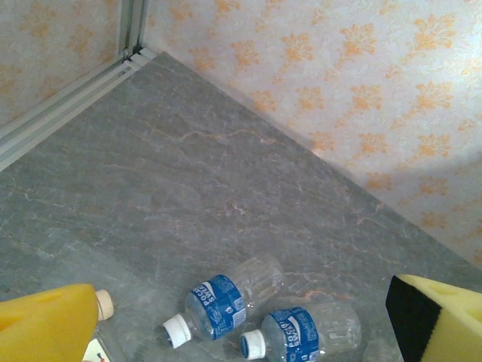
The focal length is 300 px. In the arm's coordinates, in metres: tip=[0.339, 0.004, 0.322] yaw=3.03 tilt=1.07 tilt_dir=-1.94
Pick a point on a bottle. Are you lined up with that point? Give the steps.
Bottle: pixel (221, 302)
Where the gripper would land, going straight down: (128, 345)
Error right in the picture ≈ 0.087 m
Error up in the picture ≈ 0.043 m
Picture right, in the arm's axes = (cos(yaw), sin(yaw)) = (cos(3.03), sin(3.03)) = (-0.994, 0.111)
Picture up, in the arm's axes = (-sin(yaw), cos(yaw)) = (-0.111, -0.994)
Move = error right × picture right + error up × picture up = 0.087 × (-0.994, 0.111) + 0.043 × (-0.111, -0.994) = (-0.091, -0.033) m
Goal = tip + move = (0.339, 0.004) + (-0.091, -0.033) = (0.248, -0.029) m
Distance to move = √((-0.091)² + (-0.033)²) = 0.097 m
Lined up (within 0.02 m)? 0.097 ≥ 0.02, so no
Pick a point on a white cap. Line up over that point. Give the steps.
White cap: pixel (176, 327)
Where the gripper would land, going straight down: (128, 345)
Error right in the picture ≈ 0.042 m
Error up in the picture ≈ 0.017 m
Picture right, in the arm's axes = (cos(yaw), sin(yaw)) = (cos(3.03), sin(3.03)) = (-0.994, 0.111)
Picture up, in the arm's axes = (-sin(yaw), cos(yaw)) = (-0.111, -0.994)
Move = error right × picture right + error up × picture up = 0.042 × (-0.994, 0.111) + 0.017 × (-0.111, -0.994) = (-0.044, -0.012) m
Goal = tip + move = (0.339, 0.004) + (-0.044, -0.012) = (0.295, -0.008) m
Distance to move = √((-0.044)² + (-0.012)²) = 0.046 m
Already lined up (within 0.02 m)? 0.046 ≥ 0.02, so no
